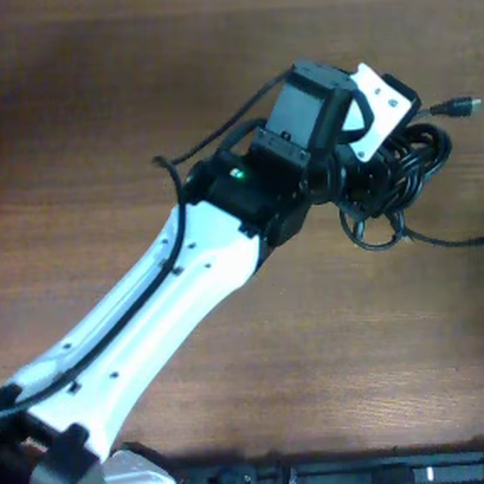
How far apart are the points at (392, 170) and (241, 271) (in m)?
0.206
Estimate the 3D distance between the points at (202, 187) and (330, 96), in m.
0.120
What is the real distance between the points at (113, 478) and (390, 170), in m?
0.335
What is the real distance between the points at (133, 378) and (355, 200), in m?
0.309
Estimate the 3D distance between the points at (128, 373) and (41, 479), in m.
0.071
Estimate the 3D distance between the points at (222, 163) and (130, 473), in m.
0.259
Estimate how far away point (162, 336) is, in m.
0.470
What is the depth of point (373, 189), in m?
0.701
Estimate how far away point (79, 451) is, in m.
0.407
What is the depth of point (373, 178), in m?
0.700
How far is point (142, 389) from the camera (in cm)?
47.6
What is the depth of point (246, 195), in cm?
54.8
